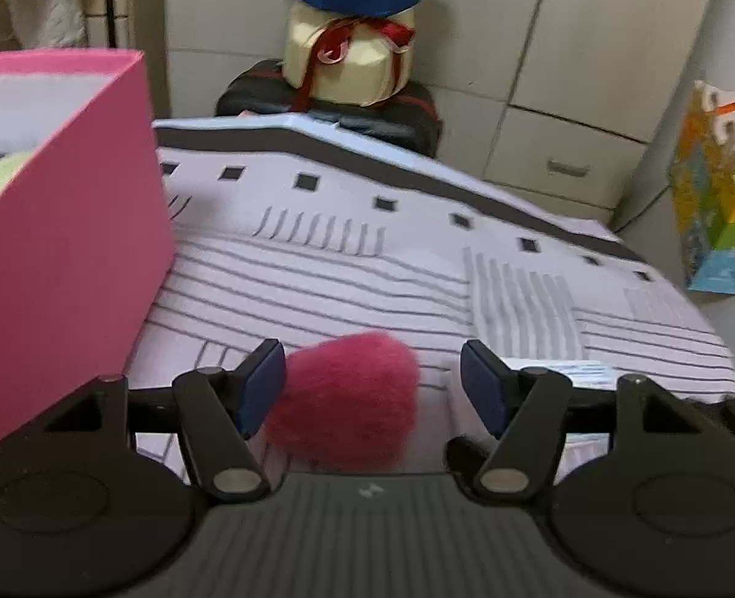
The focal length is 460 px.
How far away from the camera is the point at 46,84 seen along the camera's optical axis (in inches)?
5.75

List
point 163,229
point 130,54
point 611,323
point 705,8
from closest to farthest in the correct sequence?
point 130,54 < point 163,229 < point 611,323 < point 705,8

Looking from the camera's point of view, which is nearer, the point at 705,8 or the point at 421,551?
the point at 421,551

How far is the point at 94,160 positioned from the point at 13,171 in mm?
52

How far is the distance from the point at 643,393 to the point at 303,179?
251 millimetres

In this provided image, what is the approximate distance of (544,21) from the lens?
655 mm

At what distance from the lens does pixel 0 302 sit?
91 millimetres

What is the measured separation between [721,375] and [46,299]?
0.370 m

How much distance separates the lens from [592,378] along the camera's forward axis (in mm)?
198

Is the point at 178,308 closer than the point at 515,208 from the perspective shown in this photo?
Yes

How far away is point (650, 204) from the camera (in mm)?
823

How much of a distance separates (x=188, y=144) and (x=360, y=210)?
0.147 metres

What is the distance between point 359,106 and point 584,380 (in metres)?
0.552

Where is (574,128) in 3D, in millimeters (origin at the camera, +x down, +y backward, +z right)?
(-335, -810, 422)

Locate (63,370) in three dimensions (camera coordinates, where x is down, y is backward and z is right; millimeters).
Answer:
(27, -128, -102)

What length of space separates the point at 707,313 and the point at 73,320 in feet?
2.574

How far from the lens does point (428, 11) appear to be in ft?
2.210

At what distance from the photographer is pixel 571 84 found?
739 millimetres

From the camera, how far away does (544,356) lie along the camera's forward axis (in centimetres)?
22.7

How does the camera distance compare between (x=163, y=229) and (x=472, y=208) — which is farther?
(x=472, y=208)

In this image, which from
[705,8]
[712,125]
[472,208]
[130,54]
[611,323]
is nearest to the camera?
[130,54]

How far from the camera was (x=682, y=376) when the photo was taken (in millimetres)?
238

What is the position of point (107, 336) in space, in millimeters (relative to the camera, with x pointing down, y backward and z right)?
(17, -159, -102)
